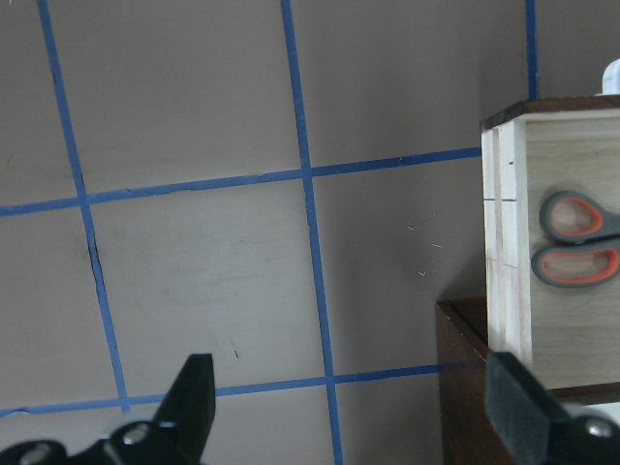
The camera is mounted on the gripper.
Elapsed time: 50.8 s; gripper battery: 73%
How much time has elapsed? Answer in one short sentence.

The elapsed time is 50.8 s.

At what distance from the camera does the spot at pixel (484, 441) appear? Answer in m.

0.397 metres

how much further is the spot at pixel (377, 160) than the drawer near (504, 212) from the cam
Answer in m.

0.126 metres

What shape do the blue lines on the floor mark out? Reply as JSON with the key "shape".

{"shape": "rectangle"}

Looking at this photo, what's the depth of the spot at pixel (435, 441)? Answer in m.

0.515 metres

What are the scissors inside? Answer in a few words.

An open wooden drawer.

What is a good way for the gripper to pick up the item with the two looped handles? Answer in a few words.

Grip it gently by the handles.

